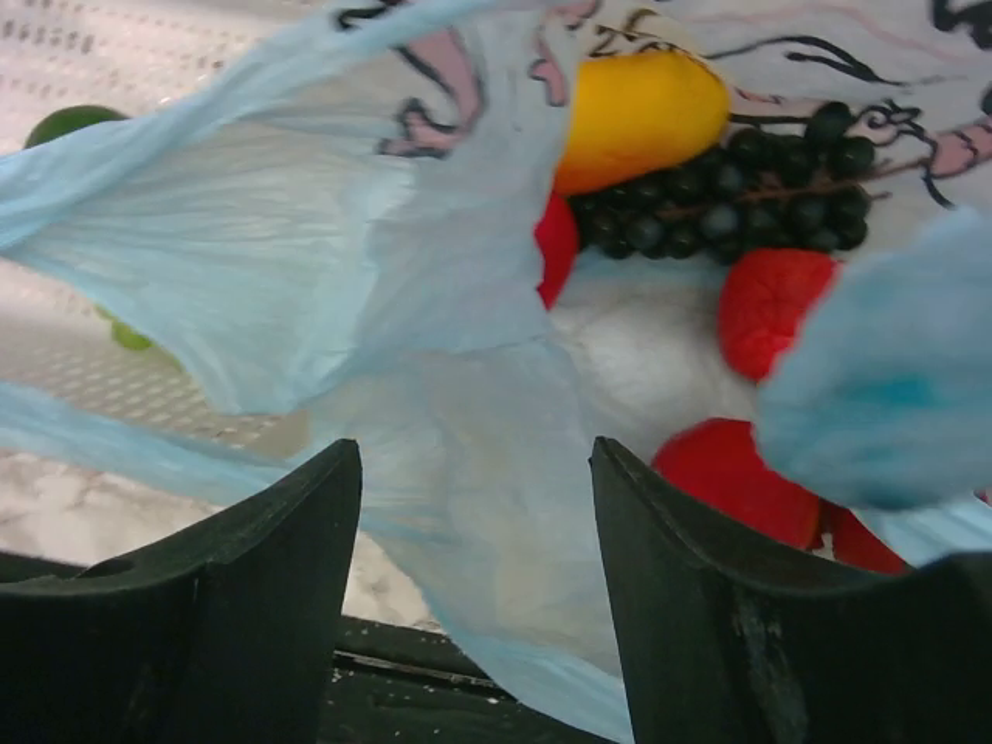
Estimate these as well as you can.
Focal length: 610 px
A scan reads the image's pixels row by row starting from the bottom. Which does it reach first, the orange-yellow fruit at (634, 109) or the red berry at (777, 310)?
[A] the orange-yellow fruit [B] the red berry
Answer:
B
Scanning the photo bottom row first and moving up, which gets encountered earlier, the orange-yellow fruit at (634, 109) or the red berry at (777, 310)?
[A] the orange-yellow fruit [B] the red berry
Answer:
B
